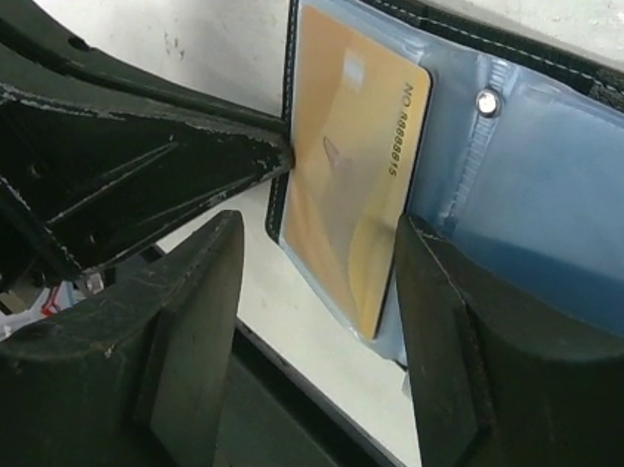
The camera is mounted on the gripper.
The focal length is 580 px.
Which side of the image, right or left, is farther from the small metal stud at [490, 104]?
left
Would tapping the holder at [599, 198] from the right move it closer to the middle of the image?
yes
